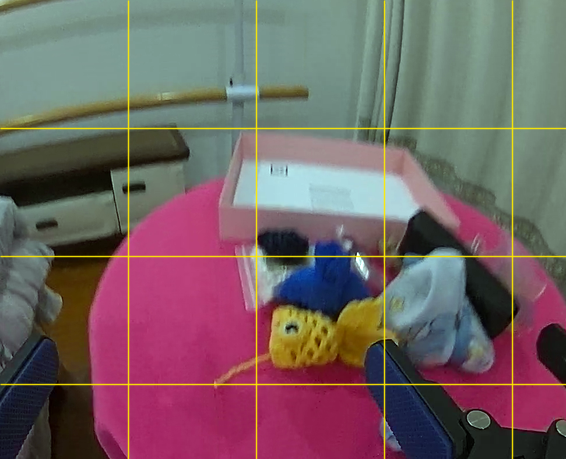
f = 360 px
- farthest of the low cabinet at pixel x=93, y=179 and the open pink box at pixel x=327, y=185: low cabinet
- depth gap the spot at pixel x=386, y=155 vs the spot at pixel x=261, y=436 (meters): 0.40
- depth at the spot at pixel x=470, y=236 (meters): 0.56
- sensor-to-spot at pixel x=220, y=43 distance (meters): 1.77
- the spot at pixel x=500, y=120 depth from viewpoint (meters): 1.26
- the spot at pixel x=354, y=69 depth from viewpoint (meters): 2.24
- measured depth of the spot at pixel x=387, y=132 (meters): 1.97
